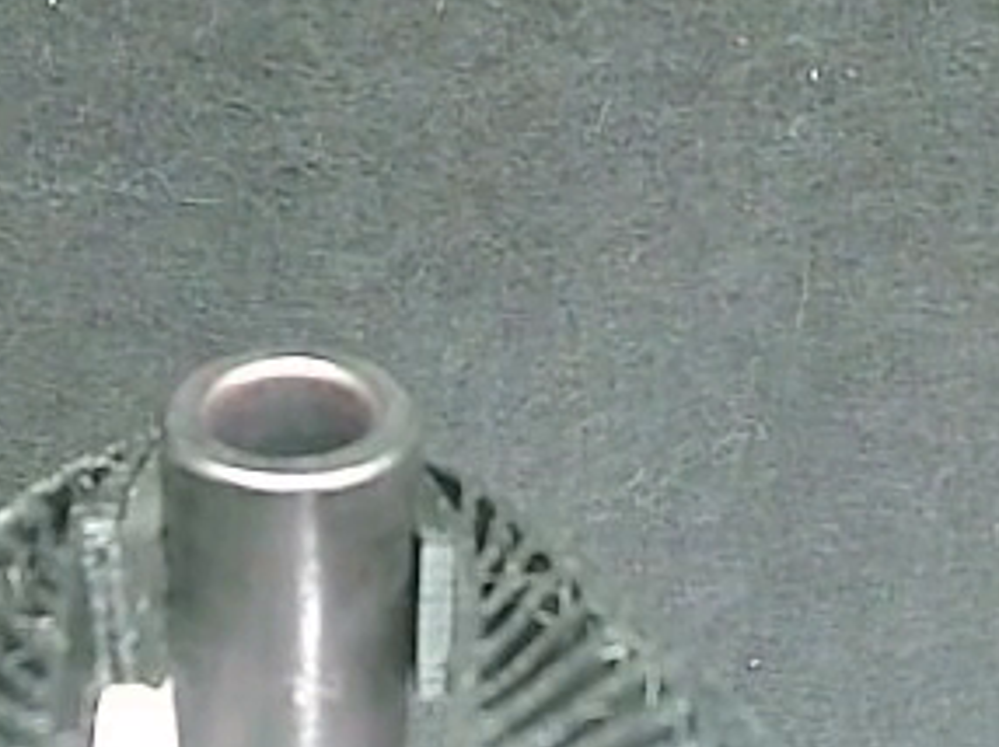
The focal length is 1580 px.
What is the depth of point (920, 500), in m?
0.25
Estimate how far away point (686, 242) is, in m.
0.23
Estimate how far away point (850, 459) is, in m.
0.25
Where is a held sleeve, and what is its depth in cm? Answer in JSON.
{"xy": [291, 640], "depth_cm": 12.0}
